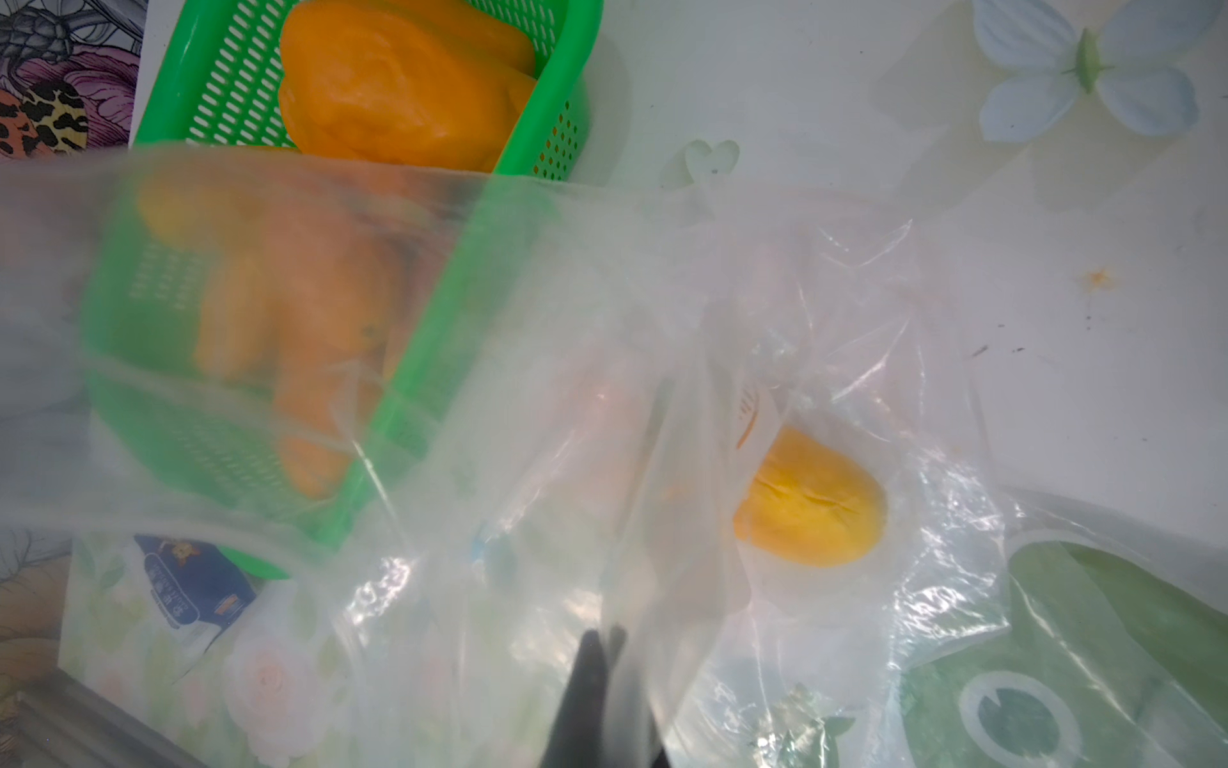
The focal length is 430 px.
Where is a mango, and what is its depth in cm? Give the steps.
Position in the image: (810, 508)
Edge pixels: (788, 560), (846, 455)
Apparent size = √((846 - 788)² + (560 - 455)²) = 120 px
True size ≈ 6.0 cm
Depth = focal length × true size / apparent size = 430 × 6.0 / 120 = 21.5 cm
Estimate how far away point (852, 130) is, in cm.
25.1
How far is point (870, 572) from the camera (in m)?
0.233
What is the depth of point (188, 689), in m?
0.394
